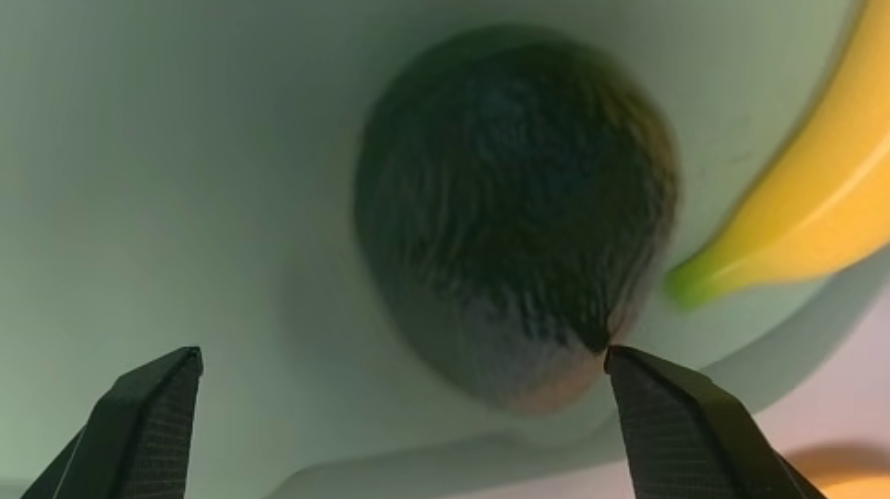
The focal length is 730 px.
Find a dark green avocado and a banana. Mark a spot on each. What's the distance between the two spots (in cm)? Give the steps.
Dark green avocado: pixel (514, 182), depth ~ 13.5 cm
Banana: pixel (854, 182), depth ~ 17.5 cm
Offset across the image ~ 9.3 cm
Depth offset = 17.5 - 13.5 = 4.0 cm
Straight-line distance = sqrt(offset across the image**2 + depth offset**2) = sqrt(9.3**2 + 4.0**2) = 10.1 cm
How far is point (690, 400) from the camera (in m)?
0.100
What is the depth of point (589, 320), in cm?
14.1
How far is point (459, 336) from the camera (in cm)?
14.9
